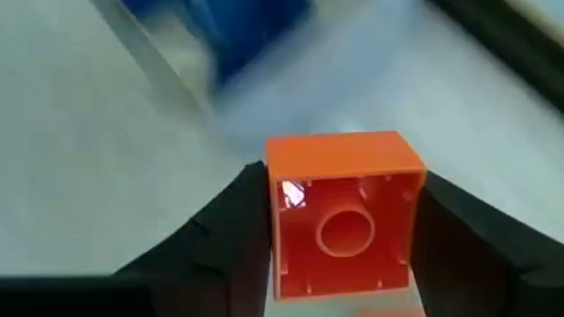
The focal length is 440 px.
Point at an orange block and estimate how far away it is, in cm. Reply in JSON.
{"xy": [347, 177], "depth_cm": 8.7}
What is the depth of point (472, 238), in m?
0.069
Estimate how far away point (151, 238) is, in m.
0.228
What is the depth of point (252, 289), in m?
0.079
